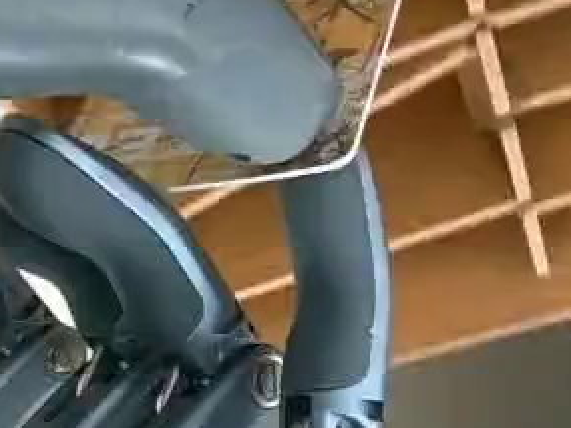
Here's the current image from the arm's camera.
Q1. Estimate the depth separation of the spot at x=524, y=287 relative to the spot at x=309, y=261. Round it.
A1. approx. 9 cm

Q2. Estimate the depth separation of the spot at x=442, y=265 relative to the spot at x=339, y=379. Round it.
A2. approx. 11 cm

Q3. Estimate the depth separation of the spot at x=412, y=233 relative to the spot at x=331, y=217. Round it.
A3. approx. 8 cm

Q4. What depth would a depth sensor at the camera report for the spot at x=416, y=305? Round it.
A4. approx. 24 cm

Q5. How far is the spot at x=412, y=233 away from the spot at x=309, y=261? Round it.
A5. approx. 8 cm

